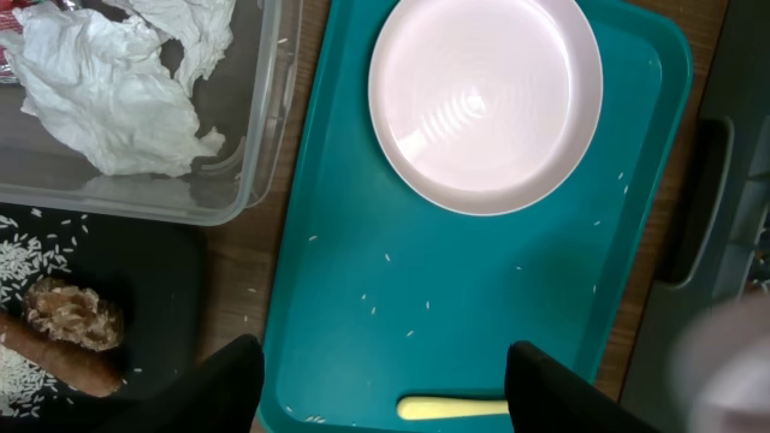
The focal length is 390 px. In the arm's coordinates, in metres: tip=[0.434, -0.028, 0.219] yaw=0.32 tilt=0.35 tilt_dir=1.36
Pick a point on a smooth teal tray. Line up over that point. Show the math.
Smooth teal tray: at (345, 361)
Going straight down, the gripper lands at: (333, 216)
Error right in the picture ~ 0.009 m
Error up in the picture ~ -0.125 m
Picture right, in the arm's axes = (cos(yaw), sin(yaw)) = (cos(0.32), sin(0.32)) = (0.949, 0.315)
Picture up, in the arm's axes = (-sin(yaw), cos(yaw)) = (-0.315, 0.949)
Move = error right * picture right + error up * picture up = 0.009 * (0.949, 0.315) + (-0.125) * (-0.315, 0.949) = (0.048, -0.116) m
New position = tip + move = (0.434, -0.028) + (0.048, -0.116) = (0.482, -0.144) m
Distance to move = sqrt(0.048**2 + (-0.116)**2) = 0.126 m
Already lined up (within 0.02 m)? 0.126 >= 0.02, so no
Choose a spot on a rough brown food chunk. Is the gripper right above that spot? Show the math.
Rough brown food chunk: at (78, 318)
Going straight down, the gripper lands at: (333, 216)
Error right in the picture ~ -0.179 m
Error up in the picture ~ -0.066 m
Picture right, in the arm's axes = (cos(yaw), sin(yaw)) = (cos(0.32), sin(0.32)) = (0.949, 0.315)
Picture up, in the arm's axes = (-sin(yaw), cos(yaw)) = (-0.315, 0.949)
Move = error right * picture right + error up * picture up = -0.179 * (0.949, 0.315) + (-0.066) * (-0.315, 0.949) = (-0.149, -0.119) m
New position = tip + move = (0.434, -0.028) + (-0.149, -0.119) = (0.285, -0.147) m
Distance to move = sqrt((-0.149)**2 + (-0.119)**2) = 0.191 m
Lined up (within 0.02 m)? 0.191 >= 0.02, so no
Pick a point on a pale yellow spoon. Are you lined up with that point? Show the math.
Pale yellow spoon: at (418, 408)
Going straight down, the gripper lands at: (333, 216)
Error right in the picture ~ 0.072 m
Error up in the picture ~ -0.171 m
Picture right, in the arm's axes = (cos(yaw), sin(yaw)) = (cos(0.32), sin(0.32)) = (0.949, 0.315)
Picture up, in the arm's axes = (-sin(yaw), cos(yaw)) = (-0.315, 0.949)
Move = error right * picture right + error up * picture up = 0.072 * (0.949, 0.315) + (-0.171) * (-0.315, 0.949) = (0.122, -0.140) m
New position = tip + move = (0.434, -0.028) + (0.122, -0.140) = (0.556, -0.168) m
Distance to move = sqrt(0.122**2 + (-0.140)**2) = 0.186 m
Lined up (within 0.02 m)? 0.186 >= 0.02, so no
